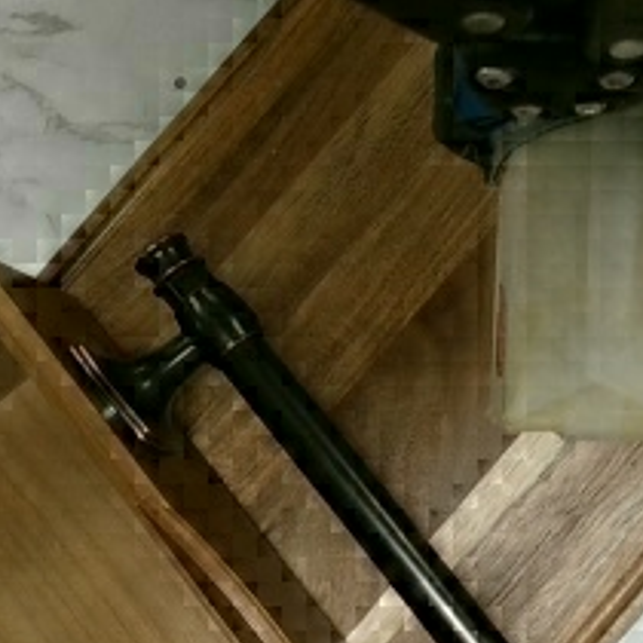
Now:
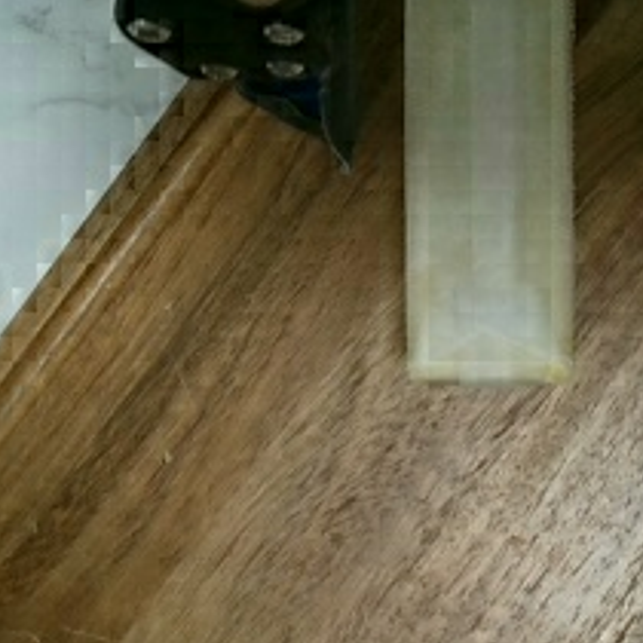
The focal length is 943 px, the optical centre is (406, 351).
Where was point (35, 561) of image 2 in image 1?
[204, 199]
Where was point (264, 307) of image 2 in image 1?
[323, 85]
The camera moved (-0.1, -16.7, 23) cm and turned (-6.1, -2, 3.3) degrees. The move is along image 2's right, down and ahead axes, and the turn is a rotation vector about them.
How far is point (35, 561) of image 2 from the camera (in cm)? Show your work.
Same point in image 1: (204, 199)
Lens distortion: small
Corrected for the turn = (204, 199) rotated by (6.1, 2, -3.3) degrees = (223, 107)
Disparity in y = 107 - 561 = -454 px
Pixels from centre = 107 - 351 = -244 px
Depth = (focal length × move down - pixels from centre × move ahead) / disparity = (943 × (-16.7) - (-244) × 23) / (-454) = (-15748.1 - (-5612)) / (-454) = -10136.1 / (-454) = 22.3 cm
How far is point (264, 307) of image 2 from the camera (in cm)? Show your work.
Same point in image 1: (323, 85)
Lens distortion: small
Corrected for the turn = (323, 85) rotated by (6.1, 2, -3.3) degrees = (335, -22)
Disparity in y = -22 - 307 = -329 px
Pixels from centre = -22 - 351 = -373 px
Depth = (focal length × move down - pixels from centre × move ahead) / disparity = (943 × (-16.7) - (-373) × 23) / (-329) = (-15748.1 - (-8579)) / (-329) = -7169.1 / (-329) = 21.8 cm
